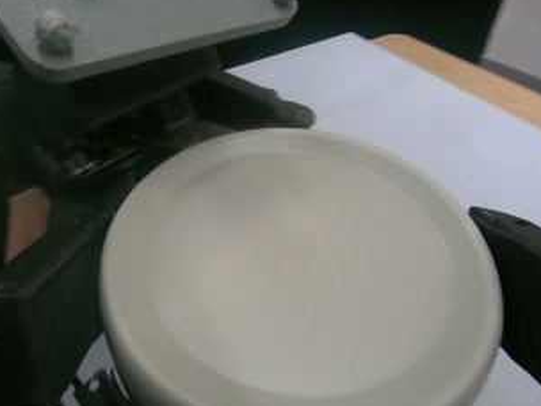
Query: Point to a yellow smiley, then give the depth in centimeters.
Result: Not in this picture
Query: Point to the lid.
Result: (294,264)
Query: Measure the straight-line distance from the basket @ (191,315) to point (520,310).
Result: Basket not found
